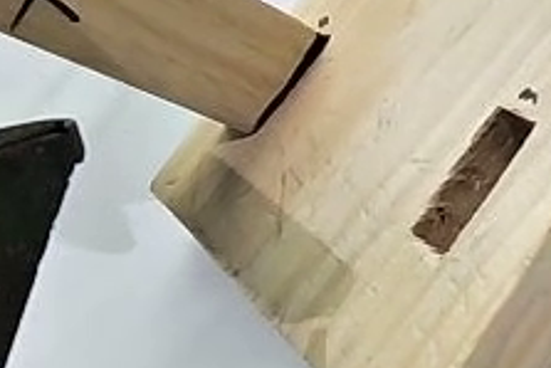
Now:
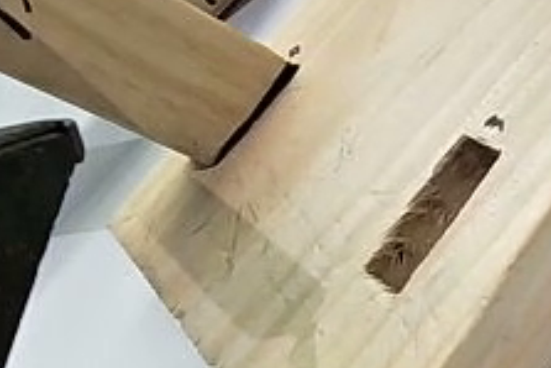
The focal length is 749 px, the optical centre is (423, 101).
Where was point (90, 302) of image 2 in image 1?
[132, 249]
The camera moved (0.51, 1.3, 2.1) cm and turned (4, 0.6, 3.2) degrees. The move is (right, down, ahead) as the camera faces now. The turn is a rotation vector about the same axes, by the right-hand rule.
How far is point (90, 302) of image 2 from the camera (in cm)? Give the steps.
In image 1: (132, 249)
Lens distortion: small
With the camera's turn undone = (132, 249) rotated by (-4, -0.6, -3.2) degrees = (128, 322)
Disparity in x = 128 − 90 = 38 px
Pixels from centre = 128 − 423 = -295 px
Depth = (focal length × move right − pixels from centre × move ahead) ÷ disparity = (749 × 0.51 − (-295) × 2.1) ÷ 38 = (381.99 − (-619.5)) ÷ 38 = 1001.49 ÷ 38 = 26.4 cm
